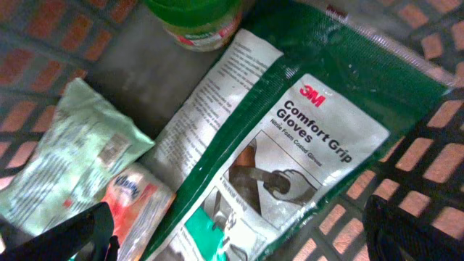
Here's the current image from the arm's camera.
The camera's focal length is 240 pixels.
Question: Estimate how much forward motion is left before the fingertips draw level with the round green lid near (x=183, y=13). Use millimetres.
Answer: 75 mm

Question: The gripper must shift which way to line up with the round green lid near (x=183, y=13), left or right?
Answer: left

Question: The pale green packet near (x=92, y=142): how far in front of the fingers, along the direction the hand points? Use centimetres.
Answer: 8.8 cm

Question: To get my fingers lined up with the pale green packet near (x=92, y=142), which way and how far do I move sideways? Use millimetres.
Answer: left: 108 mm

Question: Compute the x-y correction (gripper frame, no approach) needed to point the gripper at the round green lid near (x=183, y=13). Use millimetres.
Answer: left: 27 mm; up: 74 mm

